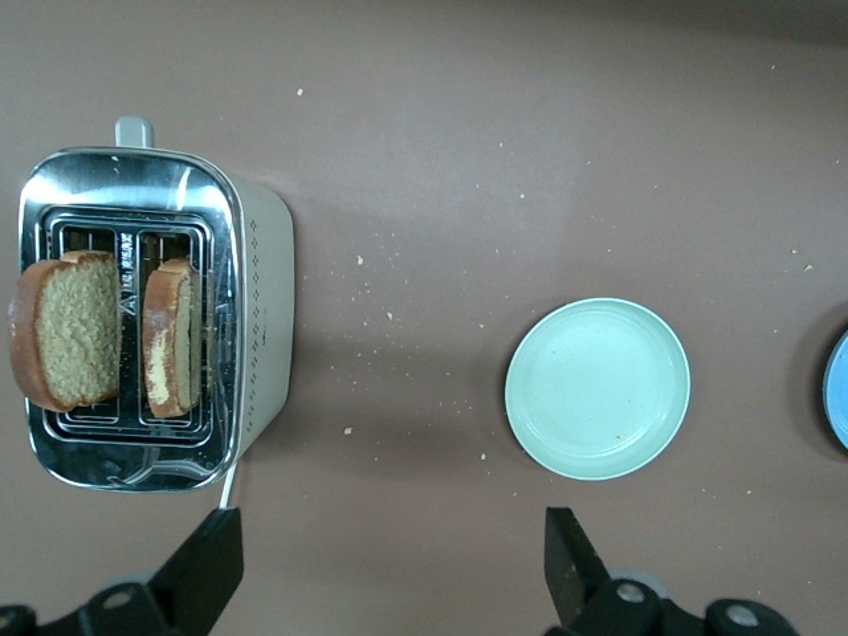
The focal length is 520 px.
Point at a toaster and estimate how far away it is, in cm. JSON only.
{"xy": [146, 204], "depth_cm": 34.6}
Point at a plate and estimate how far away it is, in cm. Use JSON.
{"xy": [599, 371], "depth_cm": 55.4}
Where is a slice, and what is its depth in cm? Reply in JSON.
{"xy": [62, 310], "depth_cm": 33.0}
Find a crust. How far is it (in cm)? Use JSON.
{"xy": [24, 308], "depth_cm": 31.0}
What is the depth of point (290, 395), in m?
0.553
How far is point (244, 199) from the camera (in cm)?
37.2
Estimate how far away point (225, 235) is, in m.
0.352
